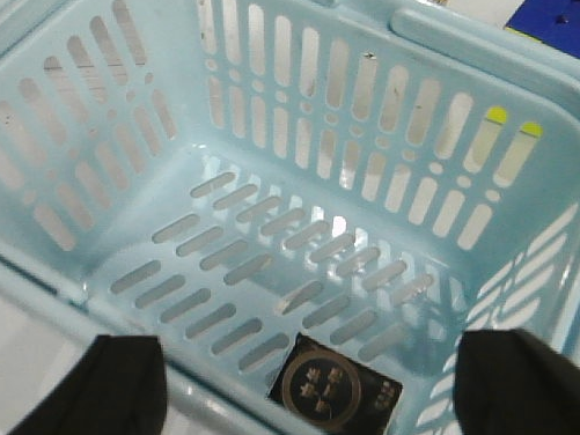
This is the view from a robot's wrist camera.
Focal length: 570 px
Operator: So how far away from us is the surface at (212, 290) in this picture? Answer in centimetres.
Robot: Depth: 41 cm.
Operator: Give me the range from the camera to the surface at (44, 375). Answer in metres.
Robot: Maybe 0.39 m.
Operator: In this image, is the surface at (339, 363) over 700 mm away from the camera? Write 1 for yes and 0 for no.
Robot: 0
